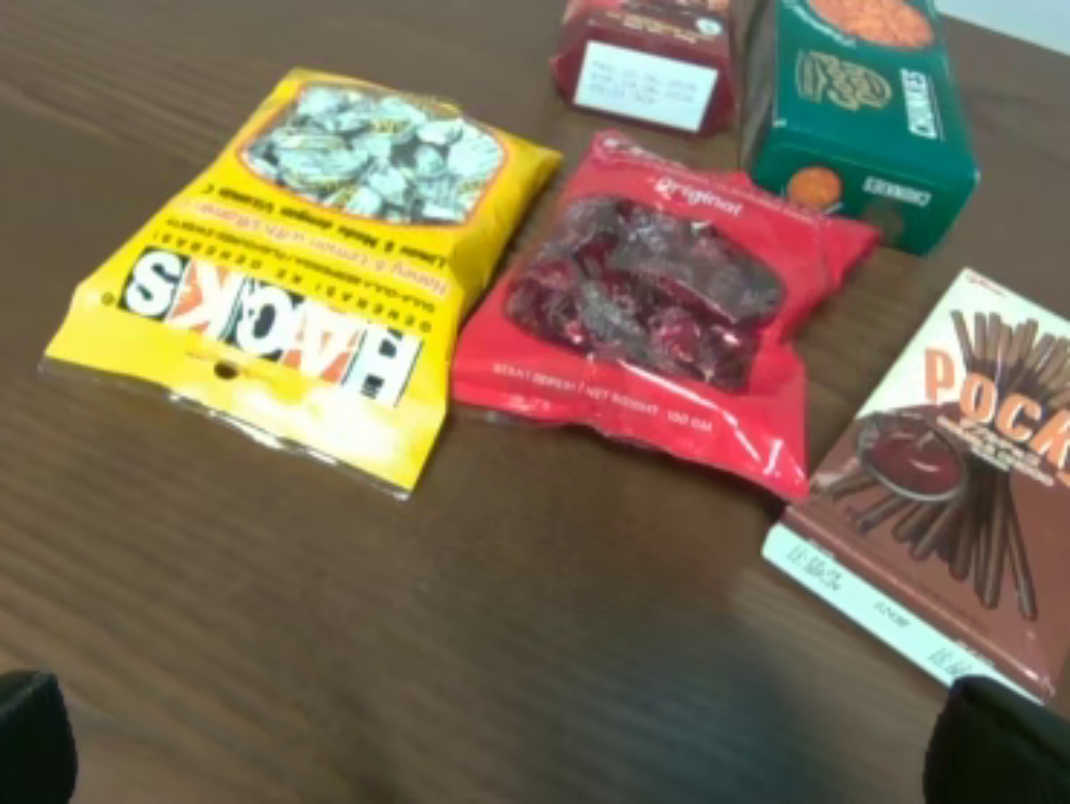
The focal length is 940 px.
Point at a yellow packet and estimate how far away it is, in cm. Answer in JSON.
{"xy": [290, 290], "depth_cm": 27.3}
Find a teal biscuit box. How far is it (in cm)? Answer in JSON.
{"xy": [854, 122], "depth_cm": 35.1}
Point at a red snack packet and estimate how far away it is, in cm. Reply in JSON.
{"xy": [623, 339], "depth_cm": 27.4}
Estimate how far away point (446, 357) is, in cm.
27.3
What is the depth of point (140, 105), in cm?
35.8
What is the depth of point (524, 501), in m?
0.27
